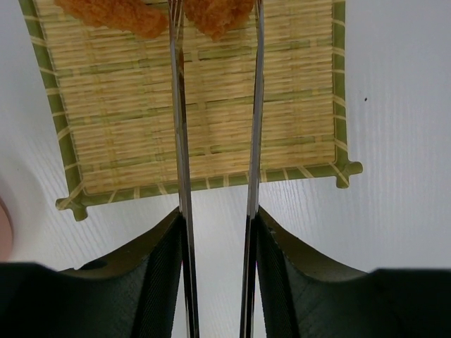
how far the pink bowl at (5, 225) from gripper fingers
~0.189 m
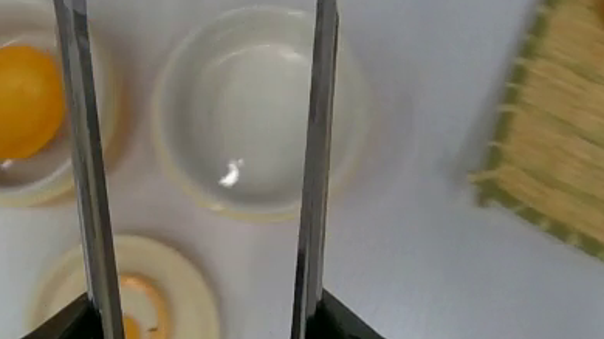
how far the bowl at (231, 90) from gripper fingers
~0.228 m
